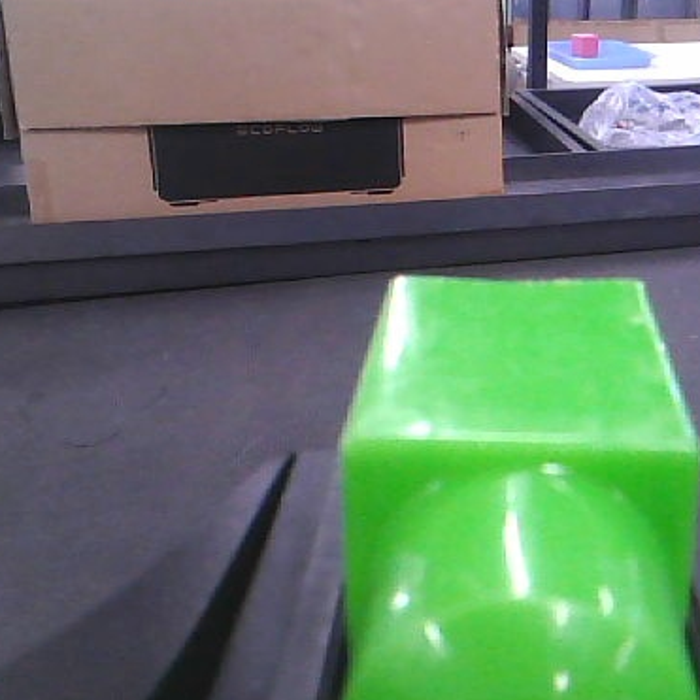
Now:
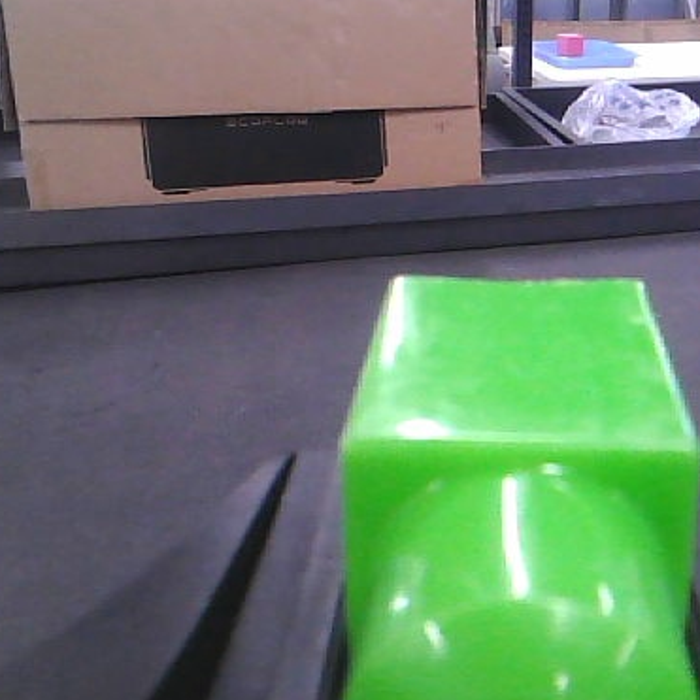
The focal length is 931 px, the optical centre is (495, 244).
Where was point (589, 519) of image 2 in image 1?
moved
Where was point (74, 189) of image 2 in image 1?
[78, 200]
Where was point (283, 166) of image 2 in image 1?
[297, 176]
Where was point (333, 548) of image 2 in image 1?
on the gripper
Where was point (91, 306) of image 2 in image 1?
[95, 323]
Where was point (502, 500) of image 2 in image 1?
moved
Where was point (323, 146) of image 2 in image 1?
[338, 154]
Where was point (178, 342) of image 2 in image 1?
[186, 363]
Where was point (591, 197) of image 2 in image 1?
[617, 208]
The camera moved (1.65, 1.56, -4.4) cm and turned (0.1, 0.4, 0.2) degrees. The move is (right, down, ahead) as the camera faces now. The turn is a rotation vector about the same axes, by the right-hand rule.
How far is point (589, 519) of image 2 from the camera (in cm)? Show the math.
In image 1: it moved, so can't triangulate
Estimated depth ≈ 8.4 cm
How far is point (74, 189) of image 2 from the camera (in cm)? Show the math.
In image 1: (78, 200)
Lens distortion: small
Without the rotation = (78, 200) rotated by (-0.1, -0.4, -0.2) degrees = (70, 203)
Disparity in y = 203 − 189 = 14 px
Pixels from centre = 203 − 244 = -41 px
Depth = (focal length × move down − pixels from centre × move ahead) ÷ disparity = (931 × 1.56 − (-41) × (-4.4)) ÷ 14 = (1452.36 − 180.4) ÷ 14 = 1271.96 ÷ 14 = 90.9 cm
